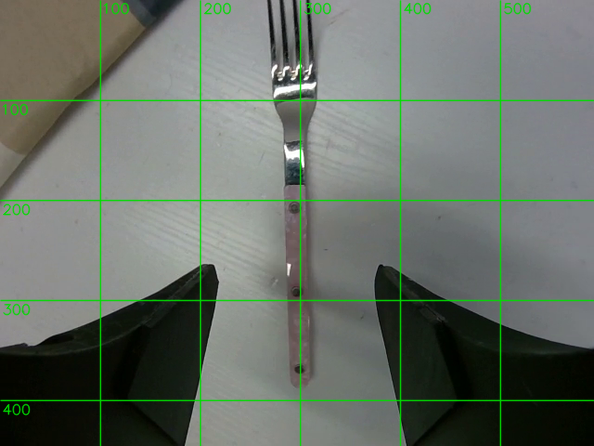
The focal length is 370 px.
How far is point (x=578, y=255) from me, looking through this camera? 18.5 cm
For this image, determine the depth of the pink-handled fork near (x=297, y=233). 20.1 cm
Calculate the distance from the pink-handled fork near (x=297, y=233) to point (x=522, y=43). 14.8 cm
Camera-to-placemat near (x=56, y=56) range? 20.2 cm
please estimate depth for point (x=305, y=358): 20.8 cm
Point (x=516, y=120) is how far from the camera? 18.3 cm
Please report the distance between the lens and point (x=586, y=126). 17.9 cm
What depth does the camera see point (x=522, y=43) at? 17.9 cm
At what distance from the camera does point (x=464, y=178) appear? 18.9 cm
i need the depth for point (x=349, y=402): 21.0 cm
